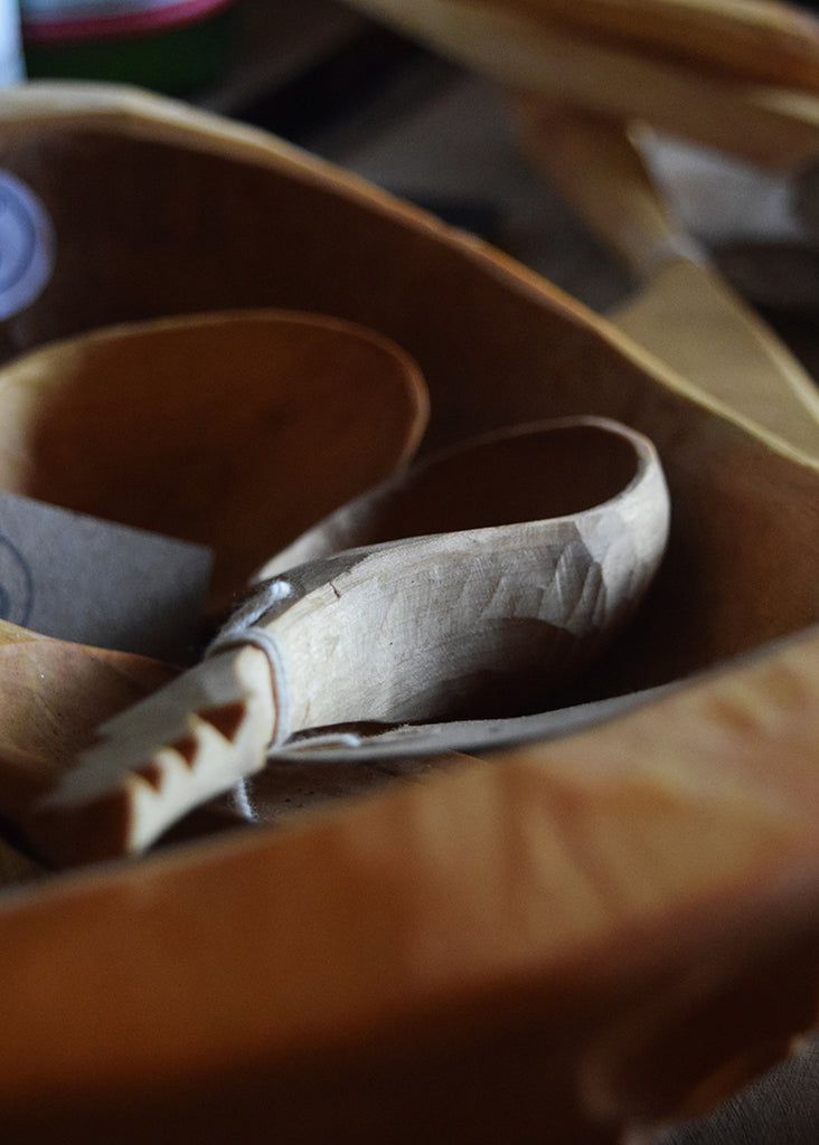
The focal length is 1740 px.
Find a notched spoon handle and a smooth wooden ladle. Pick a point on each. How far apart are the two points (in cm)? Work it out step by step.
Notched spoon handle: at (161, 760), depth ≈ 30.5 cm
Smooth wooden ladle: at (393, 624), depth ≈ 37.7 cm
Difference across the image ≈ 4.5 cm
Depth difference = 37.7 - 30.5 = 7.2 cm
Distance = sqrt(difference across the image^2 + depth difference^2) = sqrt(4.5^2 + 7.2^2) = 8.5 cm
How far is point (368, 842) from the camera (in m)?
0.270
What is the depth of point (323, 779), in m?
0.380
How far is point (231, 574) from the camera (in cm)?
49.9
